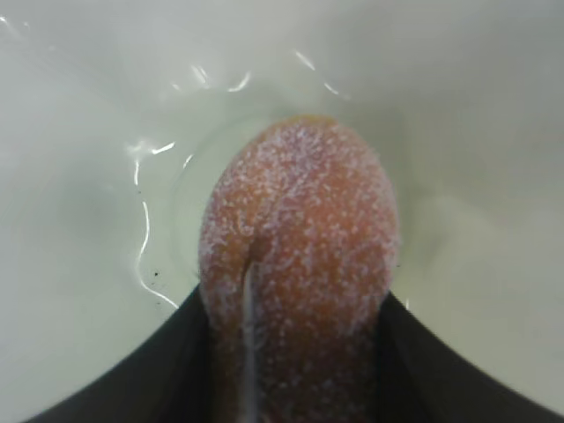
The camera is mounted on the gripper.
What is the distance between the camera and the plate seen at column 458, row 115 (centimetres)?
15.5 centimetres
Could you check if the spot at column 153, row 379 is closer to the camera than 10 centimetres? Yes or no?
yes
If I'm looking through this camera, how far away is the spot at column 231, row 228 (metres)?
0.093 metres
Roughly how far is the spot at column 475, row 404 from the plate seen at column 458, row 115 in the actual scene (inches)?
4.4 inches
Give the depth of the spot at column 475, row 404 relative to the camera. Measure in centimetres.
6.5 centimetres
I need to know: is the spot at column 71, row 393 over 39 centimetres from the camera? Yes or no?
no
